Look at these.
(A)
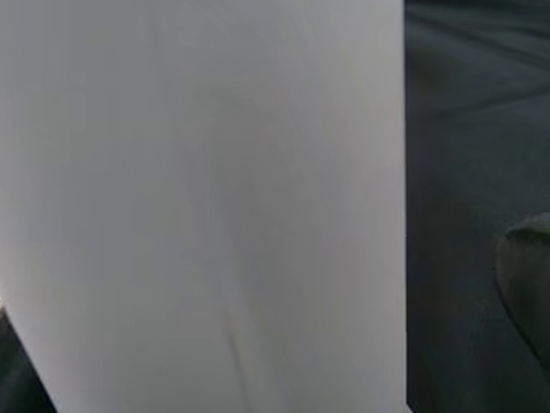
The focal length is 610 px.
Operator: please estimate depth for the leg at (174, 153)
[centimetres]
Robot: Around 5.1 cm.
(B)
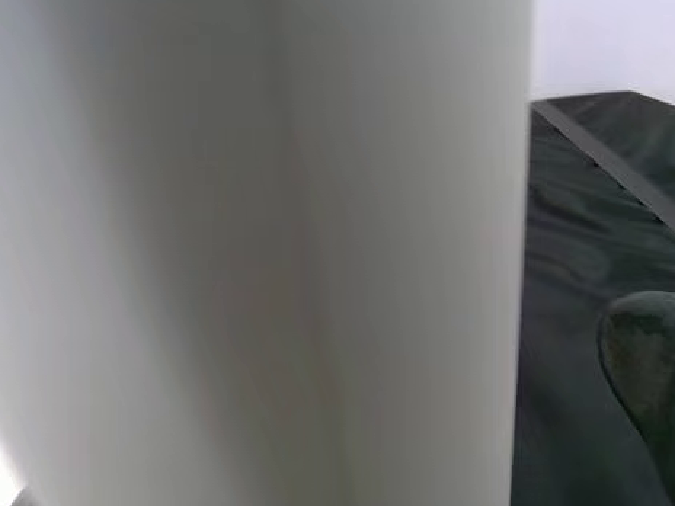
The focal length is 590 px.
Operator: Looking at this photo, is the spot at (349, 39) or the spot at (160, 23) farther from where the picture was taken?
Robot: The spot at (349, 39).
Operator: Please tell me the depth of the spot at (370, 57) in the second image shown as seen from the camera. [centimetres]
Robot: Around 8.0 cm.
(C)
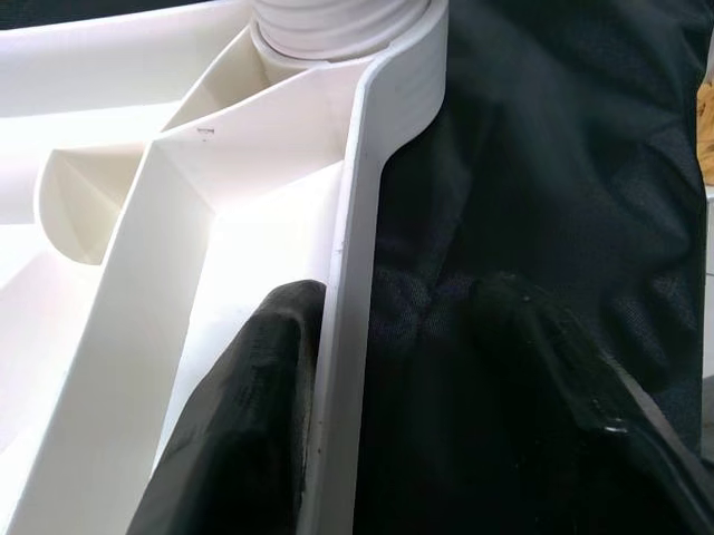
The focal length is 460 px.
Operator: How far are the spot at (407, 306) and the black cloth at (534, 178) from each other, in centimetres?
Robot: Around 5.0 cm.
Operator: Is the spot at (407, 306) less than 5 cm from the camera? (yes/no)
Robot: No.
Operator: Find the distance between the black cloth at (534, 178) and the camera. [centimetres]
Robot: Around 12.1 cm.
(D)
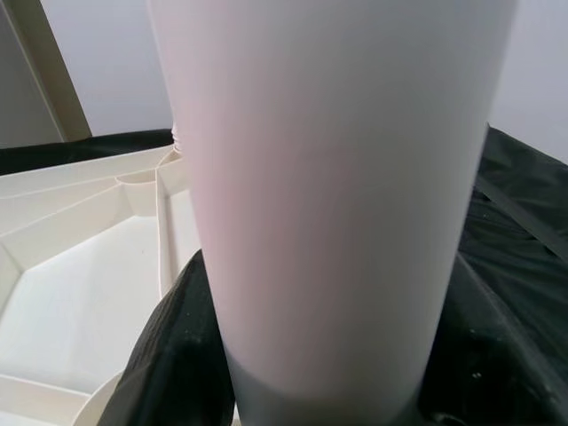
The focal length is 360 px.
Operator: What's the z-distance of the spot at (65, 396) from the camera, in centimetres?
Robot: Around 15.1 cm.
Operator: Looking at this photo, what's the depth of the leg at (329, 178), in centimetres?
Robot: Around 4.8 cm.
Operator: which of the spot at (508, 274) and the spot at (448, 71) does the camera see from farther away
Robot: The spot at (508, 274).
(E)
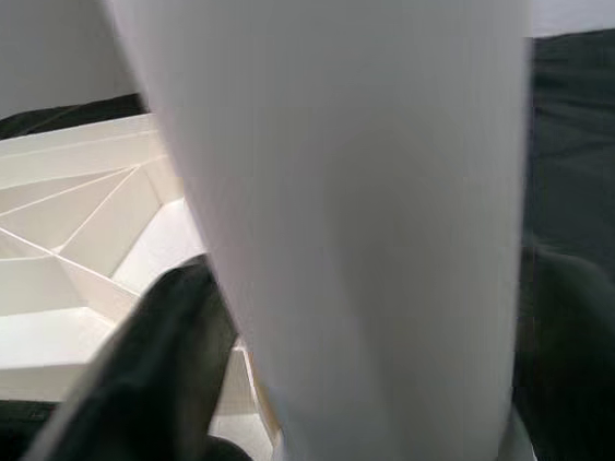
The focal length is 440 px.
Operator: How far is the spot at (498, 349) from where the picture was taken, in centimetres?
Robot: Around 6.0 cm.
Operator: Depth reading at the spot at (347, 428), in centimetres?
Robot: Around 6.1 cm.
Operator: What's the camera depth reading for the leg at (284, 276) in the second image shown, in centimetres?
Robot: Around 5.7 cm.
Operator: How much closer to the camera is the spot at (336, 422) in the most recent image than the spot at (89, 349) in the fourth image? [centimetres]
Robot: 11.0 cm.
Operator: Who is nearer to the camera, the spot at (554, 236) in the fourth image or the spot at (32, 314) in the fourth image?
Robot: The spot at (32, 314) in the fourth image.
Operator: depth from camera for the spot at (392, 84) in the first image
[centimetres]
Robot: Around 5.4 cm.
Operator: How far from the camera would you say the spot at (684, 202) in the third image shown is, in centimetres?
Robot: Around 11.2 cm.
